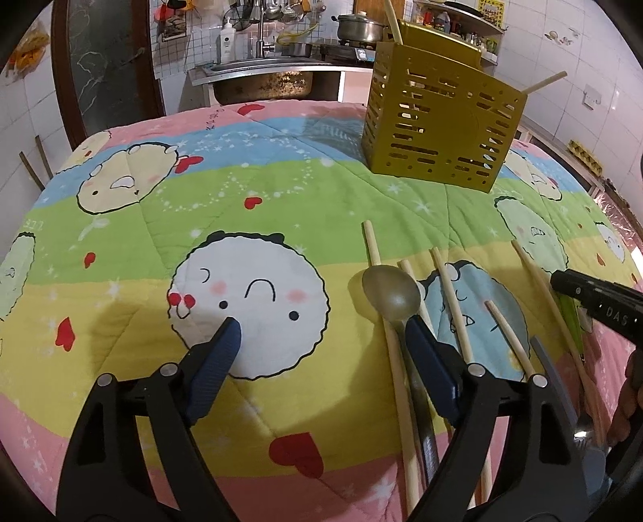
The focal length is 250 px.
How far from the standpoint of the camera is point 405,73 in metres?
0.15

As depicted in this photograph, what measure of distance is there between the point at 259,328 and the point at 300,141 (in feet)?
0.67

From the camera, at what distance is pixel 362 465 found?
82 mm

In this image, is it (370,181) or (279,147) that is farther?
(279,147)

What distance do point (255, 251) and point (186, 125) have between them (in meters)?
0.27

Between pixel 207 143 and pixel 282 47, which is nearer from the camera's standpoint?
pixel 207 143

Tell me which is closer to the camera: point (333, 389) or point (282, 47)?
point (333, 389)

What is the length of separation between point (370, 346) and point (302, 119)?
28.5 centimetres

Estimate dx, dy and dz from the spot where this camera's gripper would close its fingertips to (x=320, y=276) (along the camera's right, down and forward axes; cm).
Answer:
(0.0, -2.2, 1.8)

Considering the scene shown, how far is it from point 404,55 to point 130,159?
31.5 cm

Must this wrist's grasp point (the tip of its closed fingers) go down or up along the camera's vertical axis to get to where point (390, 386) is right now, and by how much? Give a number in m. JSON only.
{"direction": "down", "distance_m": 0.030}

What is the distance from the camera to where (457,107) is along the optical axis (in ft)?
0.56

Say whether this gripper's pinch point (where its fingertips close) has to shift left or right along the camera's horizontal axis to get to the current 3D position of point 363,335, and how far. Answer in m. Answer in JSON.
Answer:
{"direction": "right", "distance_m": 0.022}

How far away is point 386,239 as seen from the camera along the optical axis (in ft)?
0.56

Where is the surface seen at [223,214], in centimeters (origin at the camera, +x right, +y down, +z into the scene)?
(-7.3, -3.1, 17.4)

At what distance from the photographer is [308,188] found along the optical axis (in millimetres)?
199

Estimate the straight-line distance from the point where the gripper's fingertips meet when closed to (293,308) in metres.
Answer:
0.02

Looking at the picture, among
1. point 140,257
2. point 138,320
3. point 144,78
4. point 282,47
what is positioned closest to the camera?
point 138,320

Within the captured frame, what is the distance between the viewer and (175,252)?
0.485 ft

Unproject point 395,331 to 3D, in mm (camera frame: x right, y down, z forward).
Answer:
(40, 41, 127)

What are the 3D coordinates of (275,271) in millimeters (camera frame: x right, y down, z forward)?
(-28, 10, 147)

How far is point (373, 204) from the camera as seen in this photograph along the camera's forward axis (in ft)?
0.64

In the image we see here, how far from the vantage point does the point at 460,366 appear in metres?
0.07

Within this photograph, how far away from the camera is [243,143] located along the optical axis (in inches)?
9.52

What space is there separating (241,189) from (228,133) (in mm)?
123

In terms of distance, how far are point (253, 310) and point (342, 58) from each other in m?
1.32

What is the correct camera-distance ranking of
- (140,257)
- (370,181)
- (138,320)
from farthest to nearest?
(370,181)
(140,257)
(138,320)
